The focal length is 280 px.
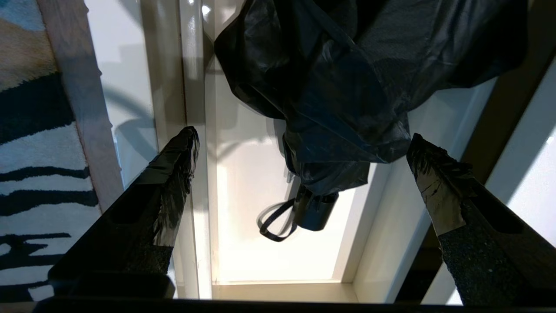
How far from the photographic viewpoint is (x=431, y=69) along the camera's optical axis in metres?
0.162

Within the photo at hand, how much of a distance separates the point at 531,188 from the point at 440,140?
0.253ft

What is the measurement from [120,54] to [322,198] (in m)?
0.197

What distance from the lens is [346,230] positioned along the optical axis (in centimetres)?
33.2

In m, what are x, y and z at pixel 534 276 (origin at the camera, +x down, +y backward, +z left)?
(0.027, -0.063, -0.058)

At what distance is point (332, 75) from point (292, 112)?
0.035 meters

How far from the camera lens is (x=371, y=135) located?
162mm

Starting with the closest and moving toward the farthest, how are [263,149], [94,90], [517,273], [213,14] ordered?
[517,273], [213,14], [263,149], [94,90]

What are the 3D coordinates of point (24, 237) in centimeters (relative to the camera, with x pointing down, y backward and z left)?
(17.8, -63.2, 57.9)

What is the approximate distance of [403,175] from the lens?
268 mm

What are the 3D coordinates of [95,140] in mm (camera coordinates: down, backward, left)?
(-36, -548, 361)

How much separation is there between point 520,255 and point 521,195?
11.3 centimetres

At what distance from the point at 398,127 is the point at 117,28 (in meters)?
0.141

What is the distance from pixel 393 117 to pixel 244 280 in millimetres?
291

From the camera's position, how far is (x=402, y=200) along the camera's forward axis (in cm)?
27.0

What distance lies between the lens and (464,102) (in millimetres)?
198

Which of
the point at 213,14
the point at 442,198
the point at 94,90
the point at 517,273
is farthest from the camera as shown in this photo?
the point at 94,90

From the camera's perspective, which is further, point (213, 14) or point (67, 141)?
point (67, 141)

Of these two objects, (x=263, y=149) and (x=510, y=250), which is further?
(x=263, y=149)

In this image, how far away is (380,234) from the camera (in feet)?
1.019

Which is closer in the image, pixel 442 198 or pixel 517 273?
pixel 517 273

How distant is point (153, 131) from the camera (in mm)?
122

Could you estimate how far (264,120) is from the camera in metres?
0.253
